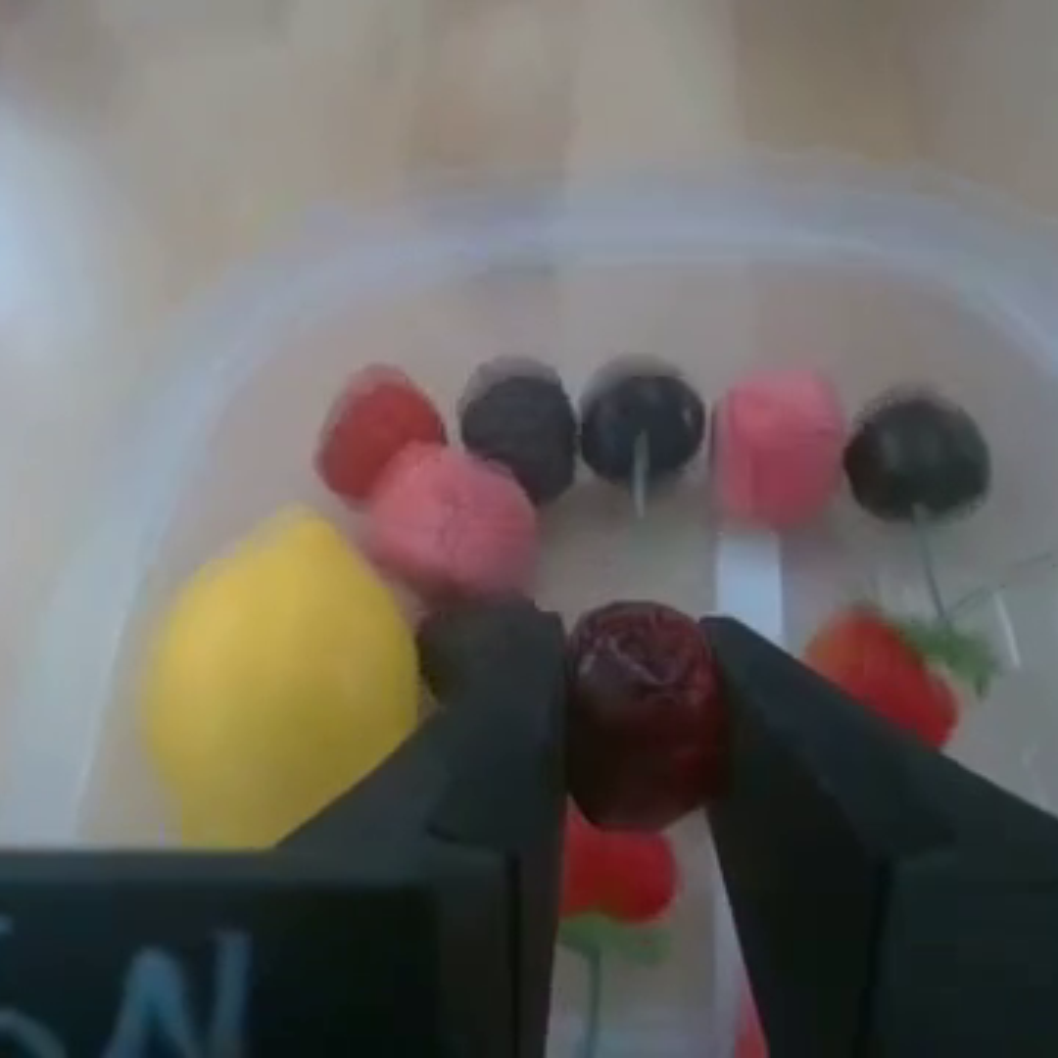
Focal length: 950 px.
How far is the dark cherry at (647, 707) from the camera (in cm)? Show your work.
True size ≈ 2.3 cm
Edges: (644, 830), (650, 604)
Size in pixels = √((650 − 644)² + (830 − 604)²) = 226 px
Distance from the camera = focal length × true size / size in pixels = 950 × 2.3 / 226 = 9.7 cm
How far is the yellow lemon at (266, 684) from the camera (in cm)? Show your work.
True size ≈ 4.3 cm
Edges: (159, 765), (390, 592)
Size in pixels = √((390 − 159)² + (765 − 592)²) = 289 px
Distance from the camera = focal length × true size / size in pixels = 950 × 4.3 / 289 = 14.1 cm
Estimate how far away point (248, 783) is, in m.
0.138
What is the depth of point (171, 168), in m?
0.283
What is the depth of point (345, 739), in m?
0.143
